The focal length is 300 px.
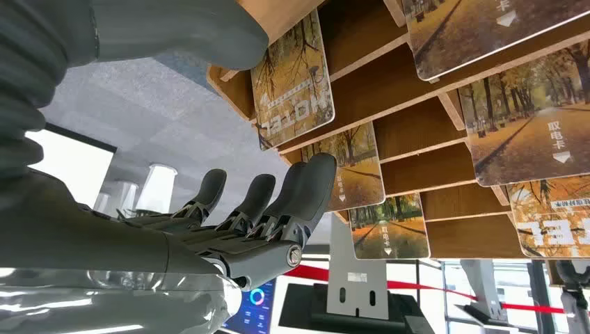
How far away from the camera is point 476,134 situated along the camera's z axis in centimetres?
10.5

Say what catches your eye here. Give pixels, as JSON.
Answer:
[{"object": "card", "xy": [518, 122]}, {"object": "wooden rack", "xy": [418, 125]}]

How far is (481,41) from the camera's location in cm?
7.6

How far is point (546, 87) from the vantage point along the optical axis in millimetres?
95
